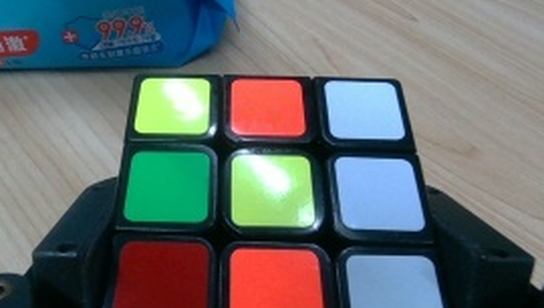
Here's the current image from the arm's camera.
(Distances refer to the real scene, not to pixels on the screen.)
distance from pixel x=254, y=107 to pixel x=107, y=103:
5.6 inches
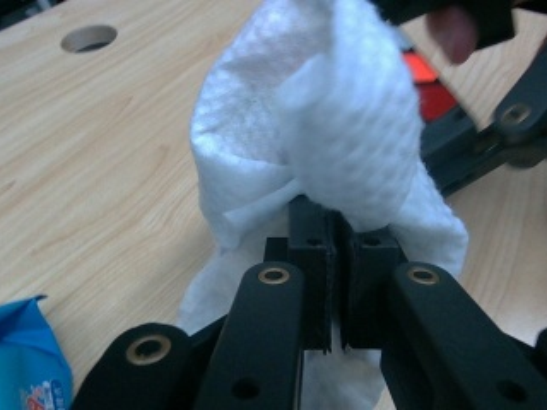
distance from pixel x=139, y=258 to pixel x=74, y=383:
2.4 inches
